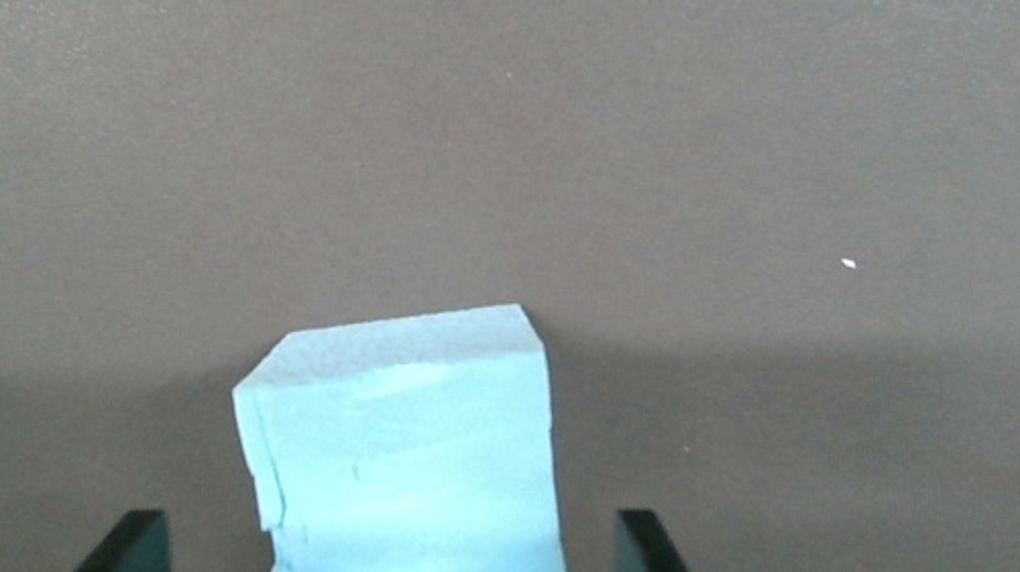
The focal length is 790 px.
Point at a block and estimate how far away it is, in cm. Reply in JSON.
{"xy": [393, 432], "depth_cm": 14.1}
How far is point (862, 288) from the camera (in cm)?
20.4
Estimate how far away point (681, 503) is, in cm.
20.9
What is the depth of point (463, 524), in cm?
14.1
